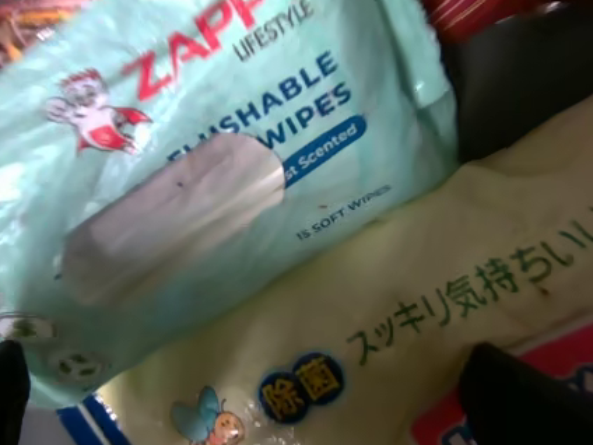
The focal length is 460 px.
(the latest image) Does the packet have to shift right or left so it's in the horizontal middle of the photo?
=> right
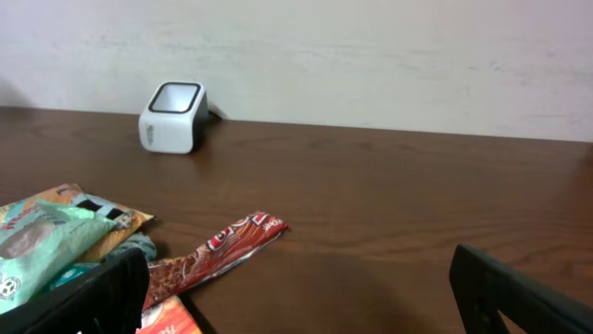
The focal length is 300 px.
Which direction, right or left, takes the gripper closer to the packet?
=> left
